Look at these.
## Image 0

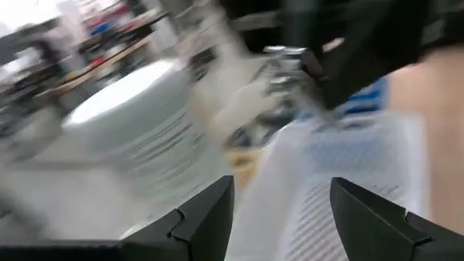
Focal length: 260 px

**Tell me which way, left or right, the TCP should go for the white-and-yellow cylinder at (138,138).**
left

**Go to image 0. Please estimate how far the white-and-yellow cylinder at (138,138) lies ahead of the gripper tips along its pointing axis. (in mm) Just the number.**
100

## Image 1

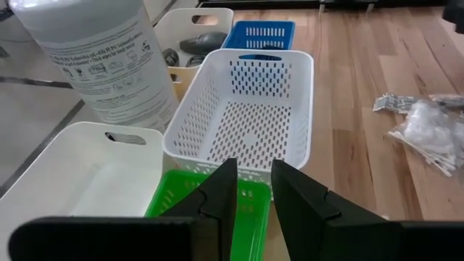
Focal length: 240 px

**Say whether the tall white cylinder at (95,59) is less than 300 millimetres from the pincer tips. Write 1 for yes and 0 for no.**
1

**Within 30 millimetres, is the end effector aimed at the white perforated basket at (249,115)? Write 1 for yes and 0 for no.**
0

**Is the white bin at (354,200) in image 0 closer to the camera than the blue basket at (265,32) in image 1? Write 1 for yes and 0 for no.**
1

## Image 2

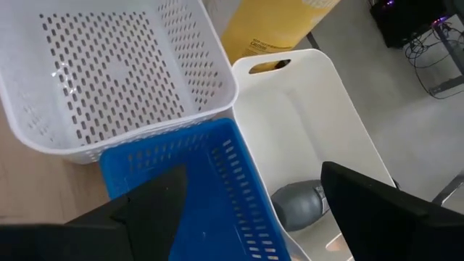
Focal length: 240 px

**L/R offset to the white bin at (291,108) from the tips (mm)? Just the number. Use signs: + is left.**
-65

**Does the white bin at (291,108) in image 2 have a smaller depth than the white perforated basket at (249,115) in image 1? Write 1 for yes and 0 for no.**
1

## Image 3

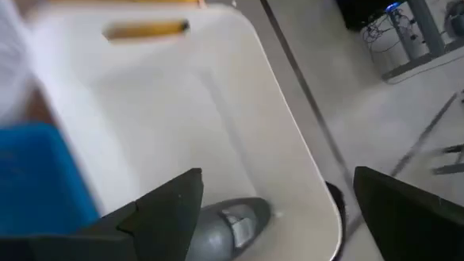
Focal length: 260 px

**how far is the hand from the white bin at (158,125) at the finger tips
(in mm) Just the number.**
142

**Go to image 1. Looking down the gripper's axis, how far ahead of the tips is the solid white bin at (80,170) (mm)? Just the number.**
175

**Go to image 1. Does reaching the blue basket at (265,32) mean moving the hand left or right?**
right

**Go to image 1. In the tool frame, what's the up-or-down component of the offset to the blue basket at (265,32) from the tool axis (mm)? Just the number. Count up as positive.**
83

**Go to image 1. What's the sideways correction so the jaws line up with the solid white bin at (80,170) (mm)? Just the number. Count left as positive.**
214

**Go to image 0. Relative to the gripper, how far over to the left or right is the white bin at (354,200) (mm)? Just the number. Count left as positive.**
-21

